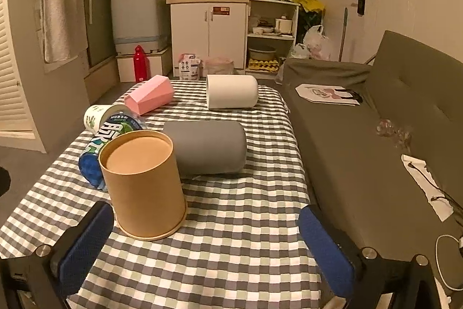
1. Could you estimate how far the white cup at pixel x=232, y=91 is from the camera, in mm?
426 mm
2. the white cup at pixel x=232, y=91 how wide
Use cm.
7 cm
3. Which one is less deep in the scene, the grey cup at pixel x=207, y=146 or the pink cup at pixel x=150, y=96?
The grey cup
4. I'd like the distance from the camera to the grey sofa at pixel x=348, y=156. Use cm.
64 cm
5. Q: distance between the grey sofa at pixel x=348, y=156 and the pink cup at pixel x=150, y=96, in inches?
25 in
